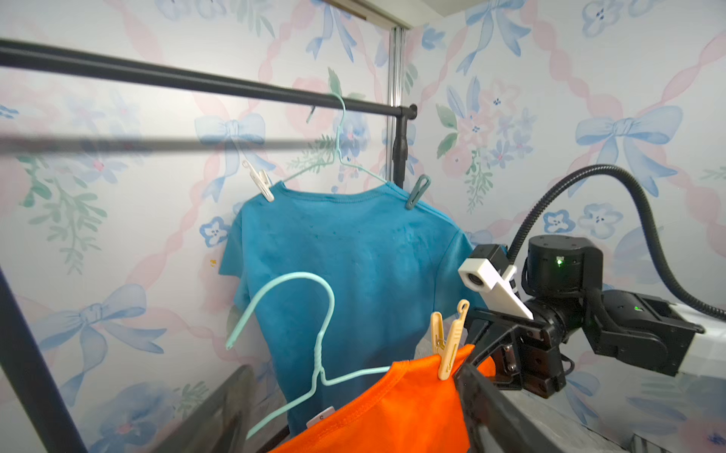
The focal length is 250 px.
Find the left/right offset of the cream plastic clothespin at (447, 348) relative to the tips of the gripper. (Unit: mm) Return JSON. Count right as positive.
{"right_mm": 84}

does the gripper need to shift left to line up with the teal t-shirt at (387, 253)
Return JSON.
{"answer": false}

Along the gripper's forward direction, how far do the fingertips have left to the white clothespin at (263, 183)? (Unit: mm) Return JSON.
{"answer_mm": 378}

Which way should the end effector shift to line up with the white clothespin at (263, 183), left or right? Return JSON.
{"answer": "left"}

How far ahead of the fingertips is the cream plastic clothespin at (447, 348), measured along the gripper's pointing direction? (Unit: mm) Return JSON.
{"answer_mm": 104}

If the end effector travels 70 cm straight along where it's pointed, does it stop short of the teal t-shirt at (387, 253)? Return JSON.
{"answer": false}

